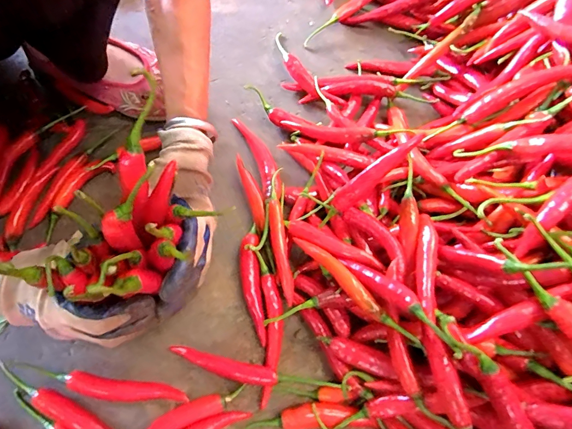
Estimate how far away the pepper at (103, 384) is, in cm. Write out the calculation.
Edges: (17, 365), (180, 390)
True span ≈ 15.6 cm
Apparent span = √((180 - 17)² + (390 - 365)²) = 165 px
Focal length ≈ 370 px
Depth = focal length · true span / apparent span = 370 · 15.6 / 165 = 35.0 cm
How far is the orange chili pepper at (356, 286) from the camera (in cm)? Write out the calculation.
Edges: (315, 245), (414, 345)
True span ≈ 13.1 cm
Apparent span = √((414 - 315)² + (345 - 245)²) = 141 px
Depth = focal length · true span / apparent span = 370 · 13.1 / 141 = 34.4 cm
